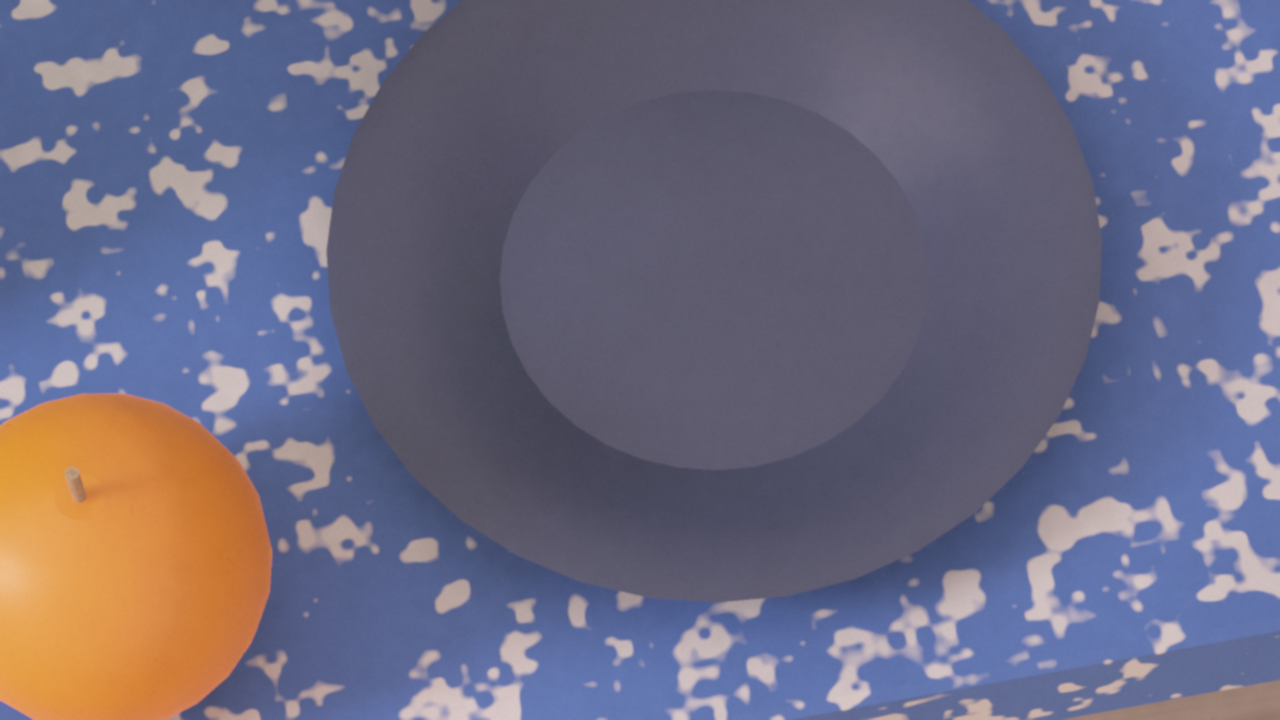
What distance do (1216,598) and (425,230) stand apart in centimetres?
17.0

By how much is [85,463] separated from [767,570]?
0.130m

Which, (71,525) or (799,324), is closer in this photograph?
(71,525)

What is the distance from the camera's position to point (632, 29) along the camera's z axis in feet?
2.836

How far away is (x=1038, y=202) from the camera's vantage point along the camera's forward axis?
84.1 cm

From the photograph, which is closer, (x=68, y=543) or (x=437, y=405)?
(x=68, y=543)

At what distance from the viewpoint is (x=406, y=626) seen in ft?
2.686

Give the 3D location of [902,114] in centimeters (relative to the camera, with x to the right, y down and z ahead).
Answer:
(5.2, -4.9, 85.7)

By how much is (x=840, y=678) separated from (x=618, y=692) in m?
0.042

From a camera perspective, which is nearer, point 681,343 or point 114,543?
point 114,543

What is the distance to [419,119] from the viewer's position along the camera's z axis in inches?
33.54

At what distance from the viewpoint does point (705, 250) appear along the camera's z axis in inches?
33.43

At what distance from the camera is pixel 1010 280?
2.743 feet

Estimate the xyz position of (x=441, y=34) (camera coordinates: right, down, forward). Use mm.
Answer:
(-40, -65, 858)

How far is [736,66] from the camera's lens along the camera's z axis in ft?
2.838

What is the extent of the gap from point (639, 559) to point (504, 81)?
0.359ft

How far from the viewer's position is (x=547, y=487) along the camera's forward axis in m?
0.818
